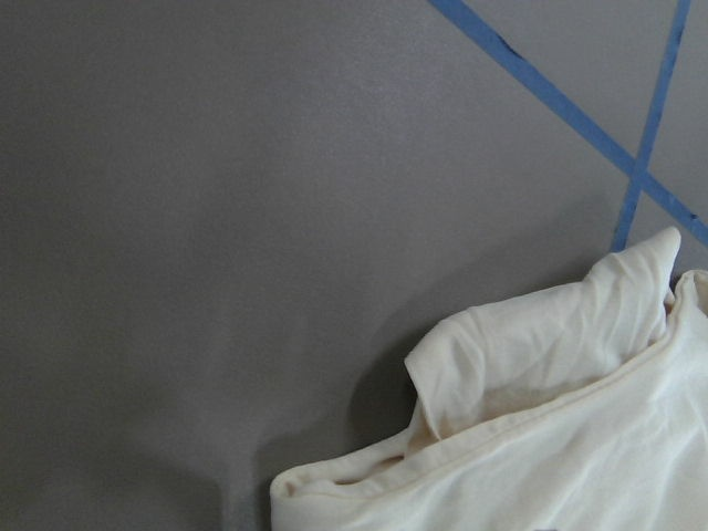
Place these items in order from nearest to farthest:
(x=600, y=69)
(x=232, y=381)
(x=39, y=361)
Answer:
(x=39, y=361) < (x=232, y=381) < (x=600, y=69)

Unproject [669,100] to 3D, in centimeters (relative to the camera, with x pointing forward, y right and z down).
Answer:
(25.8, 15.9, -8.5)

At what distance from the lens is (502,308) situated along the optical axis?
182 mm

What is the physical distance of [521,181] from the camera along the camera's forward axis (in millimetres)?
205

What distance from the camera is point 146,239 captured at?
13.8cm

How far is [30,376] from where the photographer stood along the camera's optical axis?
125 millimetres

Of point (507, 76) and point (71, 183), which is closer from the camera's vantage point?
point (71, 183)

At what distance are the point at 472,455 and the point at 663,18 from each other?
23.5 centimetres

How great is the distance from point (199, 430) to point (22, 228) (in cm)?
6.9

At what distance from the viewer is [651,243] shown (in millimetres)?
223

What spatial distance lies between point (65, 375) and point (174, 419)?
30 mm

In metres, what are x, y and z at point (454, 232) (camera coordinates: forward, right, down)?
(0.187, 0.036, -0.013)

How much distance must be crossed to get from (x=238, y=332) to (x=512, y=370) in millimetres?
97

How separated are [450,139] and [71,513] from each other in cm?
16.2

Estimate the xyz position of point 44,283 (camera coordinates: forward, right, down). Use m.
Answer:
(0.127, -0.077, 0.004)

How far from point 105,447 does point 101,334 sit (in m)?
0.029

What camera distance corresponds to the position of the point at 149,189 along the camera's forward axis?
138 mm

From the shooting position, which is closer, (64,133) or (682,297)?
(64,133)

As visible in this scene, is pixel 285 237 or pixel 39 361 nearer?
pixel 39 361

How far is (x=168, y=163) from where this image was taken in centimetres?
14.0

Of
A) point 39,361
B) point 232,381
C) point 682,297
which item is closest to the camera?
point 39,361

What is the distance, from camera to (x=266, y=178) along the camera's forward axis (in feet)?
0.502

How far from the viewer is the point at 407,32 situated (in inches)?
6.94
